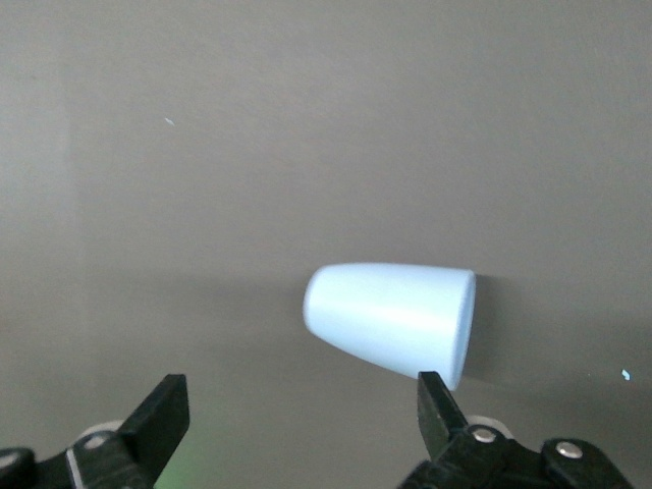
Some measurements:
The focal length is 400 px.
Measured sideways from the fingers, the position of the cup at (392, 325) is 4.9 cm right.
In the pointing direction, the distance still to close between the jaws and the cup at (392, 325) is 7.9 cm.
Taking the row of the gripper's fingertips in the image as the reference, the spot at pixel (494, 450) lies below it.
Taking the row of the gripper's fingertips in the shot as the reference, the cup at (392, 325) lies above it.
